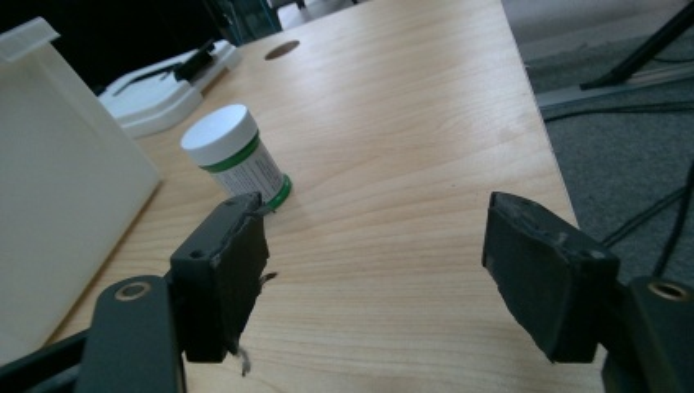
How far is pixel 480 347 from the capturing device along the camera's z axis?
0.375 ft

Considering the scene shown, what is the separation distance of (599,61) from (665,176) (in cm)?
61.0

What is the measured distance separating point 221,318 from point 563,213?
0.130 meters

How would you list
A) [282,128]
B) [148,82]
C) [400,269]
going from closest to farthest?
[400,269] → [282,128] → [148,82]

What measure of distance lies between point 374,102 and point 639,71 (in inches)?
53.83

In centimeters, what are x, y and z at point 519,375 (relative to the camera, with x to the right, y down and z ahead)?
(5.1, 5.3, 10.5)

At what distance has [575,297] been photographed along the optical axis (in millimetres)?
65

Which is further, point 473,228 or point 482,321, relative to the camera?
point 473,228

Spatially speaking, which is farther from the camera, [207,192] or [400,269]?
[207,192]

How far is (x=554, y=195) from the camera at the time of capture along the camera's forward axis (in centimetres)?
14.7

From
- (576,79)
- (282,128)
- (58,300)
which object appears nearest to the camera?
(58,300)

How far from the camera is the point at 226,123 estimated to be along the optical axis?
18.6cm

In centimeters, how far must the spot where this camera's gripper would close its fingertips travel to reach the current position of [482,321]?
5.2

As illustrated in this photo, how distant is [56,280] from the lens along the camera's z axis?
200 mm

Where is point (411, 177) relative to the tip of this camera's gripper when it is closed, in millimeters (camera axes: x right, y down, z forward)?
(25, -16, 74)

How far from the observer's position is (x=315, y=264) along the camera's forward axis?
168mm

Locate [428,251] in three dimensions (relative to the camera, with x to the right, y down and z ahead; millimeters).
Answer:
(34, 23, 149)

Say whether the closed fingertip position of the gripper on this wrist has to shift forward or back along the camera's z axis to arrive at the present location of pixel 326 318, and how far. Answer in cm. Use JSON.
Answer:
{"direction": "forward", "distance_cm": 3.1}

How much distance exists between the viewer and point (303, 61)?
0.396 meters

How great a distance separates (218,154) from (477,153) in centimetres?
13.1

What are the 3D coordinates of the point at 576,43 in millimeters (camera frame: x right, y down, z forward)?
(866, -574, 1326)

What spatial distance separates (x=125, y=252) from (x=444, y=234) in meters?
0.210

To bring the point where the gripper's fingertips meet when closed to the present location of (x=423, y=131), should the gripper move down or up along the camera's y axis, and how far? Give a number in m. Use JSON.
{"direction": "up", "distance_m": 0.045}

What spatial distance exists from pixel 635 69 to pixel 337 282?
4.652 feet

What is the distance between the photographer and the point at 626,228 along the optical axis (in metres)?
0.824

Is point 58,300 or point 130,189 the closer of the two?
point 58,300

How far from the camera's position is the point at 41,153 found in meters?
0.202
